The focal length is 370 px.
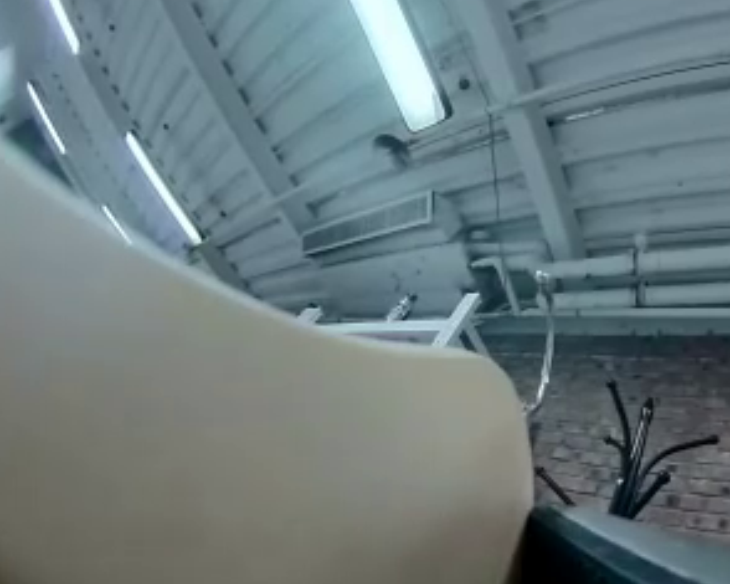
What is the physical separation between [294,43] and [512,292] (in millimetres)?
1953

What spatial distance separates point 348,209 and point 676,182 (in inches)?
83.74

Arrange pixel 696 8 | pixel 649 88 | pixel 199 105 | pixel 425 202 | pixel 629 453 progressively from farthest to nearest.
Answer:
pixel 199 105
pixel 425 202
pixel 649 88
pixel 696 8
pixel 629 453

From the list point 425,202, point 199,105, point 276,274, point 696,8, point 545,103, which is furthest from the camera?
point 276,274

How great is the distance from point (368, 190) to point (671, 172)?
5.992 ft

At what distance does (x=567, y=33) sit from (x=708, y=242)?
115.0 centimetres

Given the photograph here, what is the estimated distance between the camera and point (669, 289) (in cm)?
117.6

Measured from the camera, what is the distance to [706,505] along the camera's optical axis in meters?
0.72

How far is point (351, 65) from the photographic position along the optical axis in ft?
6.54

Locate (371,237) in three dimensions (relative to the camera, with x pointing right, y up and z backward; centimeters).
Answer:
(3.0, 32.4, -226.5)

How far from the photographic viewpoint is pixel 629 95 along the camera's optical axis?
1.19m

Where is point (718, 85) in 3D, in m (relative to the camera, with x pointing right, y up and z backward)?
(1.266, 0.854, -0.921)

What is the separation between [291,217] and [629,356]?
8.317 ft

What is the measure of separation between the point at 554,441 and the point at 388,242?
1489 millimetres

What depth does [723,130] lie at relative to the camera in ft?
3.24

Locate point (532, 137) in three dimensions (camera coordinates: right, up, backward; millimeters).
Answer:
(667, 669, -1413)

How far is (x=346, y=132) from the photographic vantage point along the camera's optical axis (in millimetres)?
2331

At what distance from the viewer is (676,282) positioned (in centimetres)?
120.0

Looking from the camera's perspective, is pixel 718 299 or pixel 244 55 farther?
pixel 244 55

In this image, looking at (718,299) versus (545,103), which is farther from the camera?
(545,103)

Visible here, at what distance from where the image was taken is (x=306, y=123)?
2496mm

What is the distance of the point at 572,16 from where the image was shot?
3.844 ft

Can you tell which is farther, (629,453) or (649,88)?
(649,88)
